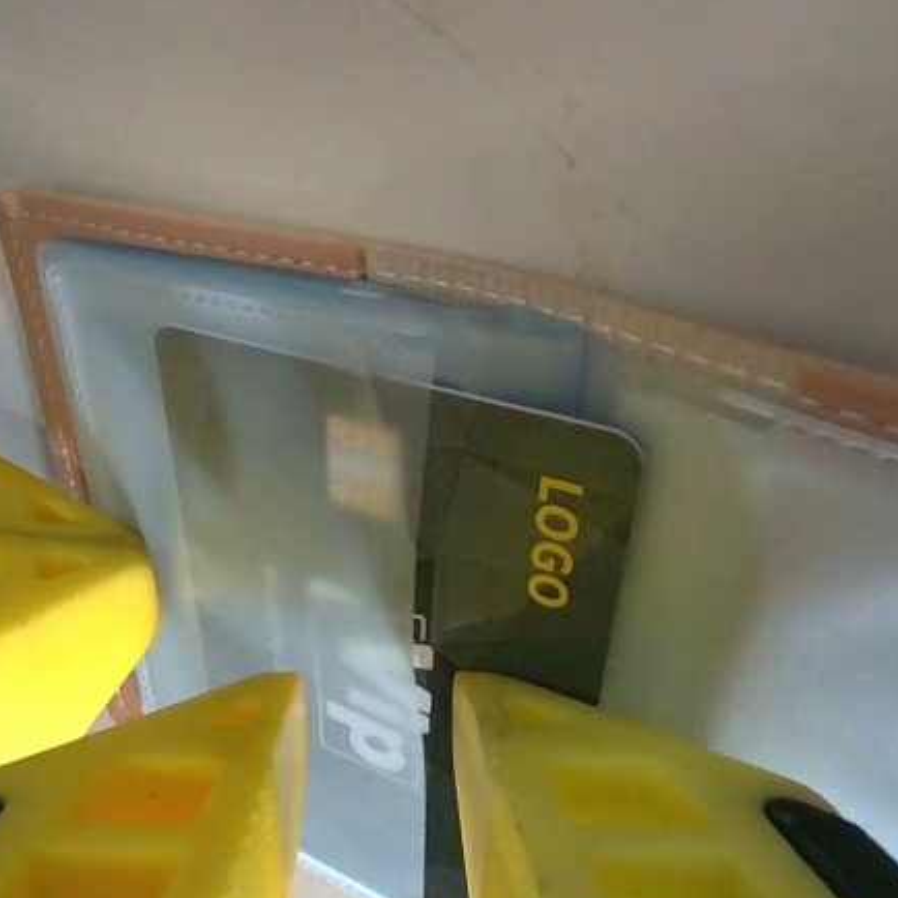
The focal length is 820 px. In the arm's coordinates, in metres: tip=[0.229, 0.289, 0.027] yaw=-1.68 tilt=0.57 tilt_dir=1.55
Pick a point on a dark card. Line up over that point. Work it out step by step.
Dark card: pixel (532, 526)
Going straight down, the gripper lands at: (415, 674)
Gap right in the picture ≈ 0.012 m
Gap up in the picture ≈ 0.026 m
Picture right, in the arm's axes = (cos(yaw), sin(yaw)) = (cos(-1.68), sin(-1.68)) = (-0.109, -0.994)
Picture up, in the arm's axes = (-sin(yaw), cos(yaw)) = (0.994, -0.109)
Move = gap right · picture right + gap up · picture up = 0.012 · (-0.109, -0.994) + 0.026 · (0.994, -0.109) = (0.025, -0.015) m
Target = tip + move = (0.229, 0.289) + (0.025, -0.015) = (0.254, 0.274) m
Distance to move = √(0.025² + (-0.015)²) = 0.029 m
Lined up to begin with (within 0.02 m)? 0.029 ≥ 0.02, so no
